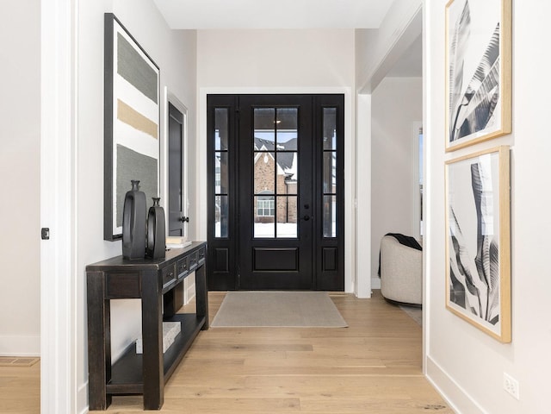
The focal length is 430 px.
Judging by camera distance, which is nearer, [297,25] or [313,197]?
[297,25]

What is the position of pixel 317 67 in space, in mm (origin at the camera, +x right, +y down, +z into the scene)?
(513, -1707, 5262)

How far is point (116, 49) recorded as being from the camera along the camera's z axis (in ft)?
8.21

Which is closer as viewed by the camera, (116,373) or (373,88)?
(116,373)

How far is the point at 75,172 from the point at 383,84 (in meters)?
4.47

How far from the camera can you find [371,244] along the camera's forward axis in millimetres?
5582

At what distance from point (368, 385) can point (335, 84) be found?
147 inches

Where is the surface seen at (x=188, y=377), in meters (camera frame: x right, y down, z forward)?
(-0.54, 1.05, 2.65)

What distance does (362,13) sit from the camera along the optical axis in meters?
3.60

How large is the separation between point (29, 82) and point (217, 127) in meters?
2.52

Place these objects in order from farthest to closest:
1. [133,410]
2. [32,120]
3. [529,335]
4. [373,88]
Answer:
[373,88] > [32,120] > [133,410] > [529,335]

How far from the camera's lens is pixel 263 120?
528 centimetres

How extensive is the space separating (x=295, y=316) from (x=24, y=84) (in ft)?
9.62

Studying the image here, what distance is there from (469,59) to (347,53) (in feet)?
11.2

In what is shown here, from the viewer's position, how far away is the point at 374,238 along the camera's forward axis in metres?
5.59

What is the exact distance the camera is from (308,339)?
11.2 feet

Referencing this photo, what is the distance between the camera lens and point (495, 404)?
1.85 m

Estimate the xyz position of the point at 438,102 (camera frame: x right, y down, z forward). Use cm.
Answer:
(94, -60, 247)

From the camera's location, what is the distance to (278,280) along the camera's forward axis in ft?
17.4

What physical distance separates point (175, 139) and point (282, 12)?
5.18ft

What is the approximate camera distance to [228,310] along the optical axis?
4348mm

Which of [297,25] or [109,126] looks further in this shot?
[297,25]

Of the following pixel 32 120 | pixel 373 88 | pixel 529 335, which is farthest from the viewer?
pixel 373 88
